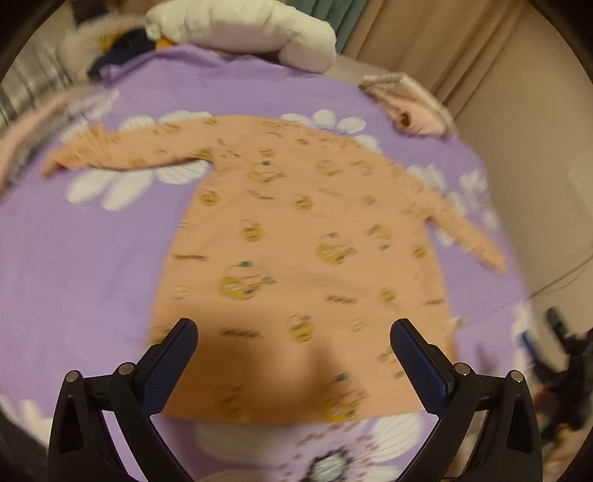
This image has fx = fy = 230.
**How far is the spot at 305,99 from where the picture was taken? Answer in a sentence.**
In camera coordinates, the spot at 305,99 has a depth of 44.9 cm.

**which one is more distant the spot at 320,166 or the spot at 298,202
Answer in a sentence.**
Seen from the camera, of the spot at 320,166 and the spot at 298,202 the further one is the spot at 320,166.

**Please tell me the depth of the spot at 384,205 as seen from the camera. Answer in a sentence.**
From where the picture was taken, the spot at 384,205 is about 34.0 cm away.

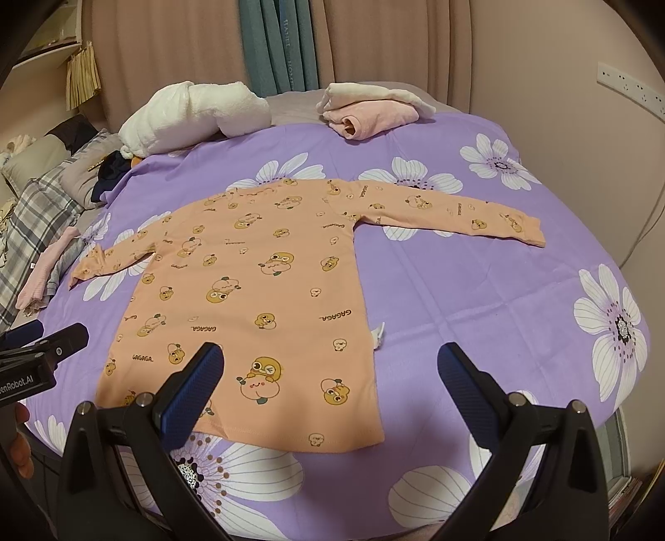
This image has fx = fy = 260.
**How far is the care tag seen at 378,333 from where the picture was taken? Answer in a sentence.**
In camera coordinates, the care tag seen at 378,333 has a depth of 24.7 cm.

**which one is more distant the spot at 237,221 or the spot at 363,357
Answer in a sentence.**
Seen from the camera, of the spot at 237,221 and the spot at 363,357 the further one is the spot at 237,221.

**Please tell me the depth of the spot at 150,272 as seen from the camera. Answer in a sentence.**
From where the picture was taken, the spot at 150,272 is about 34.4 cm away.

